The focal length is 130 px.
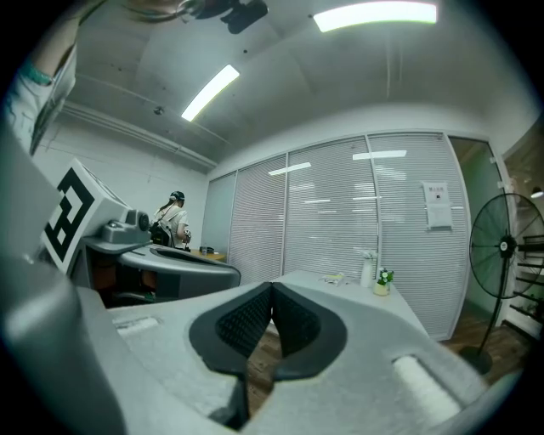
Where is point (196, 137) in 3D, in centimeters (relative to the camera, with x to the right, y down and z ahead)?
(-193.1, -205.2, 264.2)

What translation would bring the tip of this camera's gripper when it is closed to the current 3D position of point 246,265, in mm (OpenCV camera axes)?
(-443, 730, 1921)

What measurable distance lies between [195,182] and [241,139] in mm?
1599

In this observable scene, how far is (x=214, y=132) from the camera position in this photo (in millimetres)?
2638

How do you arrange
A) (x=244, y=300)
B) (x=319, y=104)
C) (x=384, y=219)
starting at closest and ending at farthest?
1. (x=244, y=300)
2. (x=384, y=219)
3. (x=319, y=104)

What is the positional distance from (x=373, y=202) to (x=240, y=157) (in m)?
2.520

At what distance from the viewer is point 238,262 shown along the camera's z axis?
2.127 metres

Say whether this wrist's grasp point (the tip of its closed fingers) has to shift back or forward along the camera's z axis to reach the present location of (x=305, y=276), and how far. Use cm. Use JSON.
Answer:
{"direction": "forward", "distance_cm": 112.4}

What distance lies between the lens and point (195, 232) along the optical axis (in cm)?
285.8

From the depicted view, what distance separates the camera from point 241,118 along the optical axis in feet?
7.974

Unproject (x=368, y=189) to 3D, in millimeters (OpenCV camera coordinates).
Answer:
(1060, -327, 1221)

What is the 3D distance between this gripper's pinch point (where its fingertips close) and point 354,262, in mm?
1457

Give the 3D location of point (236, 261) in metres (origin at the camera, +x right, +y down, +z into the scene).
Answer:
(-0.645, 0.760, 2.158)

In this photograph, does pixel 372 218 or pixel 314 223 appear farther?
pixel 314 223

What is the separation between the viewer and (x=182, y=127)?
2241 mm

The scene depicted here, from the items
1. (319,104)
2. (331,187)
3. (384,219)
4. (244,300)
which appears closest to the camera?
(244,300)

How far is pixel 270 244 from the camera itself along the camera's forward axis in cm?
182.4

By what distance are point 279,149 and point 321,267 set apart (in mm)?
1901

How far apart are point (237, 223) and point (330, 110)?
249.0cm

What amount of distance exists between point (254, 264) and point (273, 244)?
481 millimetres

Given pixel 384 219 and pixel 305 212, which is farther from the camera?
pixel 305 212

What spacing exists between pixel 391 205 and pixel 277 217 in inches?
55.61

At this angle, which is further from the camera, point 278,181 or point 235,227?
point 235,227

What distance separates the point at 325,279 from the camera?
42.54 inches

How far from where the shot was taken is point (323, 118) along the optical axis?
1.628 m

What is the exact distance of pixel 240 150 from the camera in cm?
263.0

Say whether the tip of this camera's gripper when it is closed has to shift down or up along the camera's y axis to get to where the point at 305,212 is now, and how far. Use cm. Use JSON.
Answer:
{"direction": "up", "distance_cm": 12.3}
